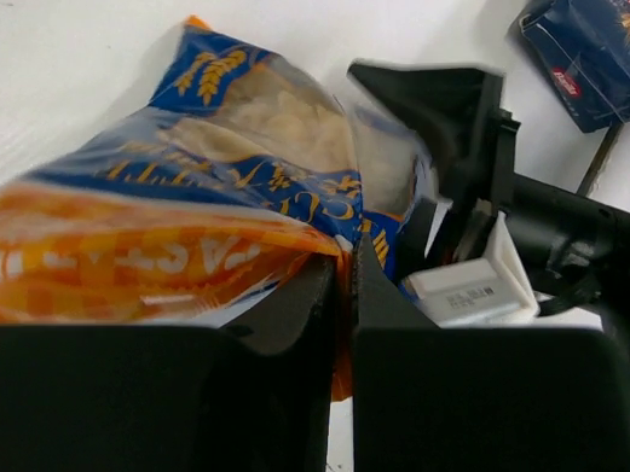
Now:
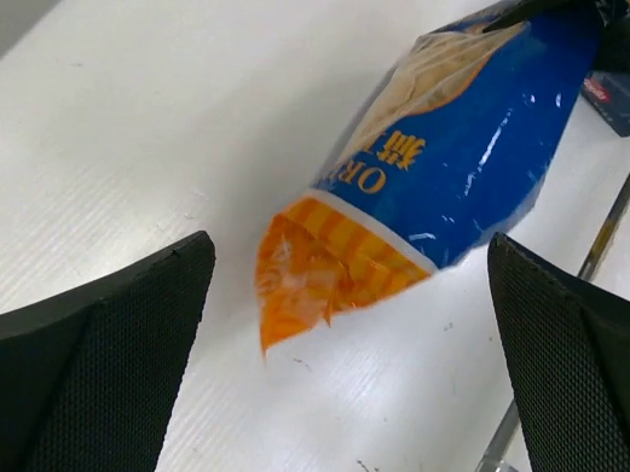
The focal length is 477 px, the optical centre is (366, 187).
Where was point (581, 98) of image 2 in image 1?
[550, 91]
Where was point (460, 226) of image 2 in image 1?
moved
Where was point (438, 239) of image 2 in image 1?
moved
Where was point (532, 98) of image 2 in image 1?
moved
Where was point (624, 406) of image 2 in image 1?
on the gripper
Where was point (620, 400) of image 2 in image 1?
on the gripper
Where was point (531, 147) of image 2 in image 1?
moved
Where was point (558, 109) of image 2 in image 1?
moved
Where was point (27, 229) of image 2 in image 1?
out of view
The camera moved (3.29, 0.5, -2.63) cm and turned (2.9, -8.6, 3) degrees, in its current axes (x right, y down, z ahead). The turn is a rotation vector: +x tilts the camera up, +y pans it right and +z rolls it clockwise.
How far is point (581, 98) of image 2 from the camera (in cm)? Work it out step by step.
In image 1: (550, 91)
Lens distortion: small
Corrected for the turn = (550, 91) rotated by (-2.9, 8.6, -3) degrees = (630, 98)
Shift in x = 630 − 581 = 49 px
Pixels from centre = 630 − 366 = 264 px
Depth = (focal length × move right − pixels from centre × move ahead) ÷ shift = (477 × 3.29 − 264 × (-2.63)) ÷ 49 = (1569.33 − (-694.32)) ÷ 49 = 2263.65 ÷ 49 = 46.2 cm
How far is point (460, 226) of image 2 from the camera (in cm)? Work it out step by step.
In image 1: it moved, so can't triangulate
Depth by eye ≈ 19.2 cm
